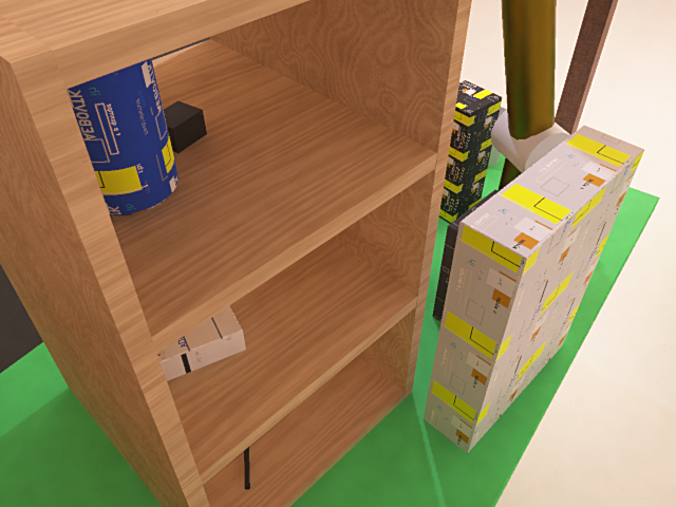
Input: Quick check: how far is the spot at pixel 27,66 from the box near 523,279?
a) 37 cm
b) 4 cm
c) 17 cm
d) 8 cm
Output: a)
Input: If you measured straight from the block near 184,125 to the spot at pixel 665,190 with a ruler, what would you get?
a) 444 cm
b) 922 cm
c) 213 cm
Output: c)
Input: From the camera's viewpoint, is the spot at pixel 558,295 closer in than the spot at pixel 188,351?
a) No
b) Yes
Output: a)
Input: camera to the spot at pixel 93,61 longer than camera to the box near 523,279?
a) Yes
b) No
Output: b)
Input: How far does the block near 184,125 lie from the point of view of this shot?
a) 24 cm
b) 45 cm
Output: b)
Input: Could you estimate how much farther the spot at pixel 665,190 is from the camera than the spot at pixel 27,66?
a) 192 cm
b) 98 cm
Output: a)
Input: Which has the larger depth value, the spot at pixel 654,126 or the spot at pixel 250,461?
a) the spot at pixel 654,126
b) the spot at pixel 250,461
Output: a)
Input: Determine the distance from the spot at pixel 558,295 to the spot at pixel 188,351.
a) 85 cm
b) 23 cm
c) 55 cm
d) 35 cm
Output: d)
